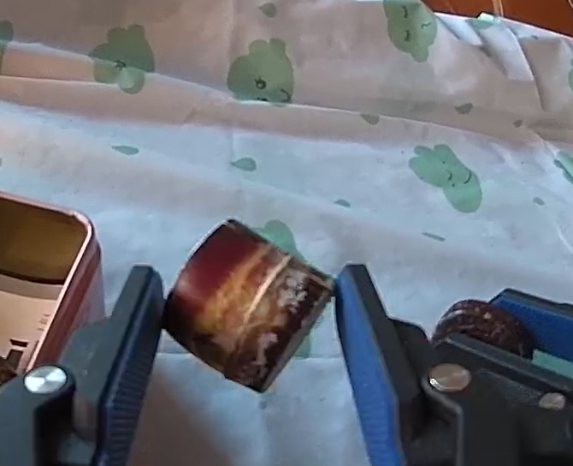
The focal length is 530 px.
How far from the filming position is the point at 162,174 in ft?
0.810

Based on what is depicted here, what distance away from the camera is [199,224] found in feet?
0.771

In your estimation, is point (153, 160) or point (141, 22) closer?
point (153, 160)

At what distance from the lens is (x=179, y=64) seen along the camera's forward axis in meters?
0.320

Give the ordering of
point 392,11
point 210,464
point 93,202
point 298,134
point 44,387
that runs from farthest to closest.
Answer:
point 392,11 → point 298,134 → point 93,202 → point 210,464 → point 44,387

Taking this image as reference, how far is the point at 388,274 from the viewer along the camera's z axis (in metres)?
0.234

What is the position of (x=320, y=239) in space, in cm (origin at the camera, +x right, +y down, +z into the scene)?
(1.5, 0.3, 24.0)

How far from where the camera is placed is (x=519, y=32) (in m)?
0.396

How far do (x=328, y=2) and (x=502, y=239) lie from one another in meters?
0.208

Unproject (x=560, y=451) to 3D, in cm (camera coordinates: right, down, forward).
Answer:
(4.4, 3.6, 7.0)

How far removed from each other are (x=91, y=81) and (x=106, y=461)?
26.2cm

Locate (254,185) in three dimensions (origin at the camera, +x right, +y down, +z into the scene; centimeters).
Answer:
(-1.6, -2.3, 25.3)

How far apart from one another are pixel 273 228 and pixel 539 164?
218mm

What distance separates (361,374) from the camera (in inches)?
3.90

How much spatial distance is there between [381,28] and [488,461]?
345 mm

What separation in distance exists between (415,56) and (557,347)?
26.1cm

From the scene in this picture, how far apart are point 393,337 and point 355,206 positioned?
0.177m

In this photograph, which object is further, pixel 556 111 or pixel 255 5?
pixel 556 111

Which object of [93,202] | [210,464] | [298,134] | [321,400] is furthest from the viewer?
[298,134]

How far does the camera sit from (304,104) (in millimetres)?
339

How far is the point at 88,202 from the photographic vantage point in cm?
23.0

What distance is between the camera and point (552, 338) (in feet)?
0.515
